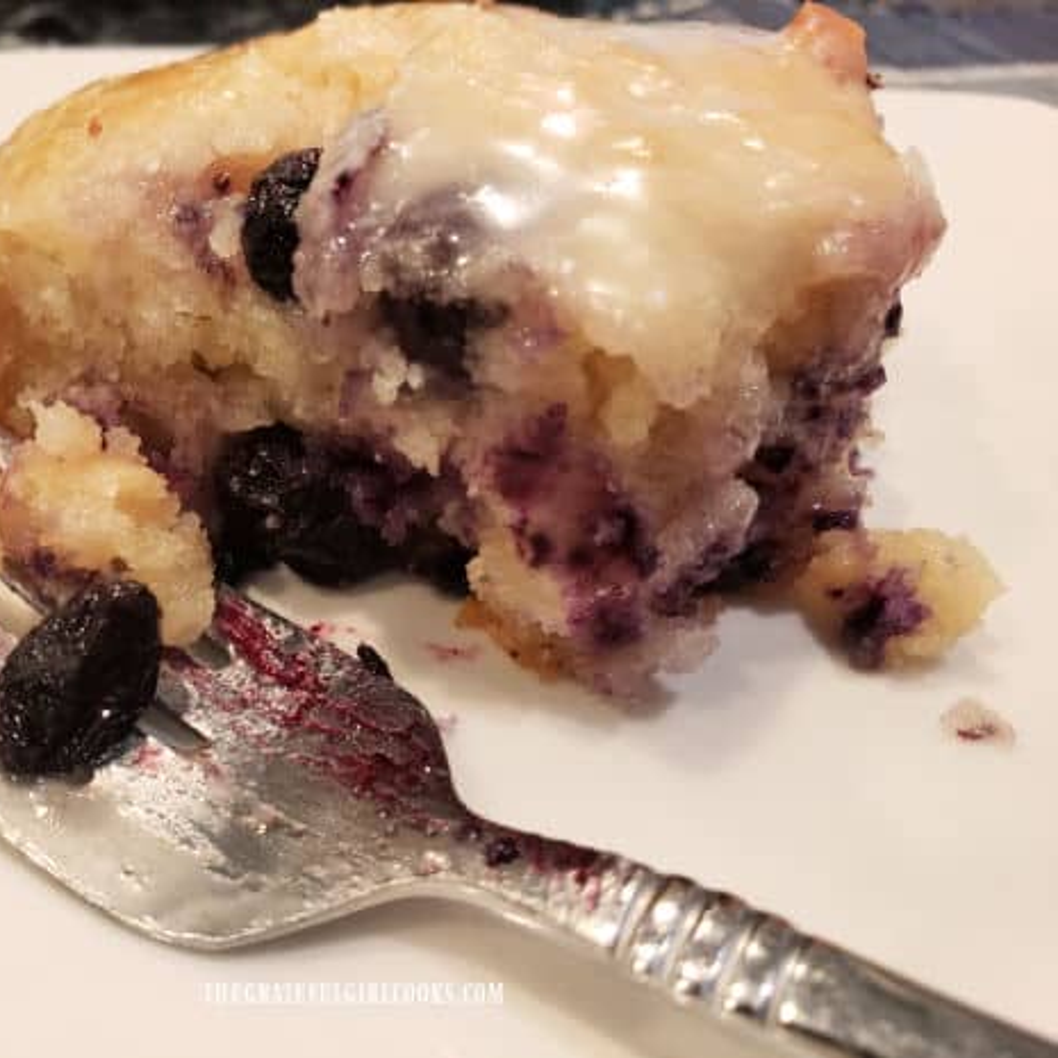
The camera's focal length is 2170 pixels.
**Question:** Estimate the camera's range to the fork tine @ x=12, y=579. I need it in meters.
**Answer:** Approximately 0.166 m

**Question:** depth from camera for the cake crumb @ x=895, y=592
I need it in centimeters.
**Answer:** Approximately 16.2 cm

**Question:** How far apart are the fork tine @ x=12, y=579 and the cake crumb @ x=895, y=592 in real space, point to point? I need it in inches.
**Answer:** Approximately 2.6 in

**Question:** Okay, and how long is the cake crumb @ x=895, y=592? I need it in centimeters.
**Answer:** Approximately 1.6 cm

